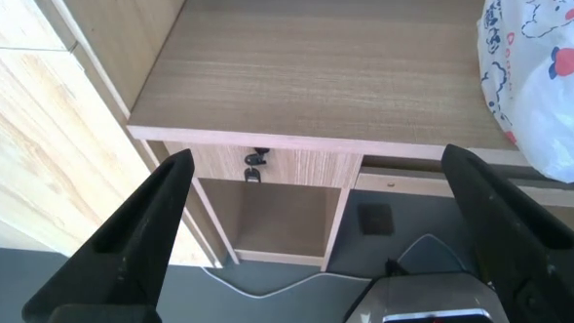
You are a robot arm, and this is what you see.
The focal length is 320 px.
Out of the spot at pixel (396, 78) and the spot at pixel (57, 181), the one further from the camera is the spot at pixel (57, 181).
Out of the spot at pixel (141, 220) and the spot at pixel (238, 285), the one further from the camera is the spot at pixel (238, 285).
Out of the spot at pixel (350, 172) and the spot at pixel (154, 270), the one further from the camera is the spot at pixel (350, 172).
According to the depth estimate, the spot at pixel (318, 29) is 20.2 in from the camera.
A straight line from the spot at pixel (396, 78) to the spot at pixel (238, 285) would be 29.3 in long.
